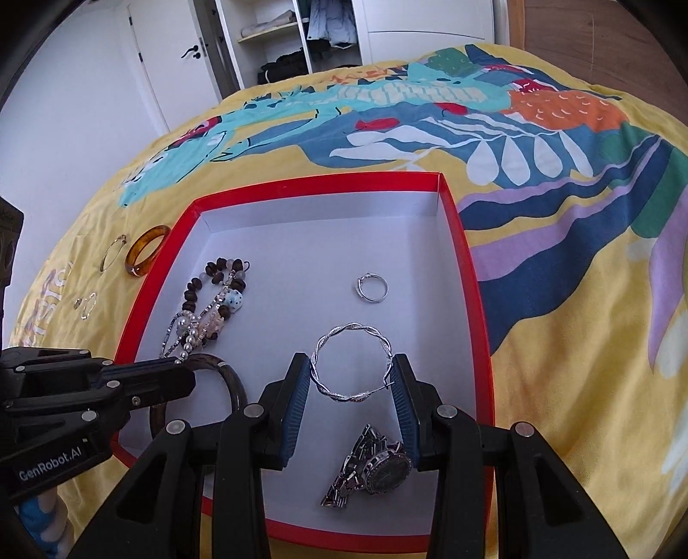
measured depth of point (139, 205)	32.8 cm
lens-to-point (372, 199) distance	18.4 cm
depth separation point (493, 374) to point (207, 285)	6.7 cm
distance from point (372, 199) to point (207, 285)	14.1 cm
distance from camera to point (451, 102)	35.9 cm
